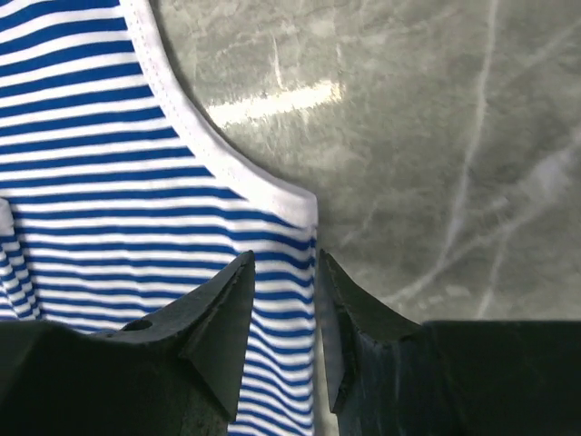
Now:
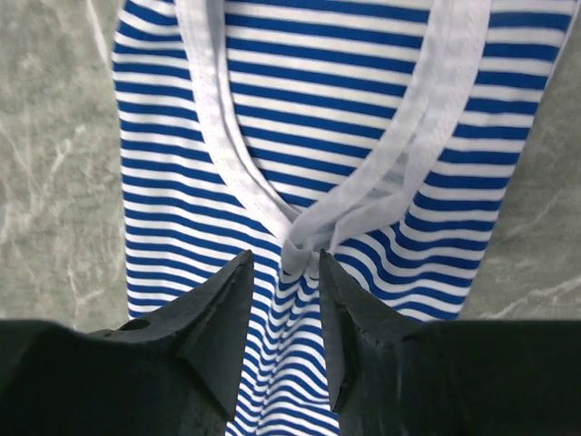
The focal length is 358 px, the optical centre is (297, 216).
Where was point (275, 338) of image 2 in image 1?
hidden
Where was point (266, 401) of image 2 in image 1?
hidden
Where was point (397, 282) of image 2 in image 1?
hidden
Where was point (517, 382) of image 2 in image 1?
on the gripper
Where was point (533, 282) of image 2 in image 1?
[375, 290]
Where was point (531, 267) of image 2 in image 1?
[370, 275]
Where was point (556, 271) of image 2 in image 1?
[394, 277]
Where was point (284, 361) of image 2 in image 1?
hidden
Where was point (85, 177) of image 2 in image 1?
out of view
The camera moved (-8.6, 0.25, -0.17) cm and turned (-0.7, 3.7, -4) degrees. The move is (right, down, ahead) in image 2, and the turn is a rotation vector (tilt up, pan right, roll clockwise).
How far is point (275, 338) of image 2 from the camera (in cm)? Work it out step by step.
Match in image 1: hidden, so can't triangulate
Estimated depth: about 19.3 cm
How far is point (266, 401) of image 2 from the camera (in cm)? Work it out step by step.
Match in image 1: hidden, so can't triangulate
Estimated depth: about 22.4 cm
